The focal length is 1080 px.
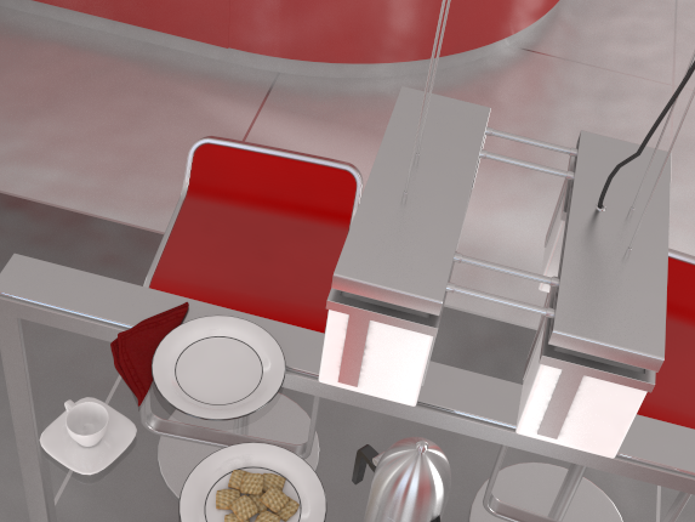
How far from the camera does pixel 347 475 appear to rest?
167 cm

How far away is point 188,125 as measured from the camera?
3.77 metres

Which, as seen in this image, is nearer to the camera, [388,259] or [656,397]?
[388,259]

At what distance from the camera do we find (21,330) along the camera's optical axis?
5.91ft

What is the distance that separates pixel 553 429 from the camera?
40.5 inches

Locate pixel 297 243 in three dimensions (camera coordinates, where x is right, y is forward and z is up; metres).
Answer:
(-0.11, 2.38, 0.04)

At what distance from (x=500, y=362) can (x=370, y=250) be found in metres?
2.25

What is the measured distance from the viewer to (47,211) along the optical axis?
11.2ft

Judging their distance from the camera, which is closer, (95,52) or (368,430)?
(368,430)

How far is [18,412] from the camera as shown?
169 centimetres

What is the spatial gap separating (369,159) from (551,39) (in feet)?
3.84

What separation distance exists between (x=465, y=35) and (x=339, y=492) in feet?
8.94

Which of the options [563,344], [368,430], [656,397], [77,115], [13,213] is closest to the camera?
[563,344]

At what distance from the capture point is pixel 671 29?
4.58 m

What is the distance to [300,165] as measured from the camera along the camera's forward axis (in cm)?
241

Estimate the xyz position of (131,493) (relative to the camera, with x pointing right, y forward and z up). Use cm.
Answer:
(-32, 161, -34)

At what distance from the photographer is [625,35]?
4.51 metres

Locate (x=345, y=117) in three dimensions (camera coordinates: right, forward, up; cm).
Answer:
(-1, 390, 52)

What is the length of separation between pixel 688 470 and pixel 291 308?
2.87ft

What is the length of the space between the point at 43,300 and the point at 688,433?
3.65ft

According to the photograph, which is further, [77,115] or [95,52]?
[95,52]

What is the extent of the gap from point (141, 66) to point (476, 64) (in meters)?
1.29

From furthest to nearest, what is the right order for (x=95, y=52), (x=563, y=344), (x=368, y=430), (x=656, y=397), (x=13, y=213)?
(x=95, y=52) > (x=13, y=213) > (x=656, y=397) > (x=368, y=430) > (x=563, y=344)
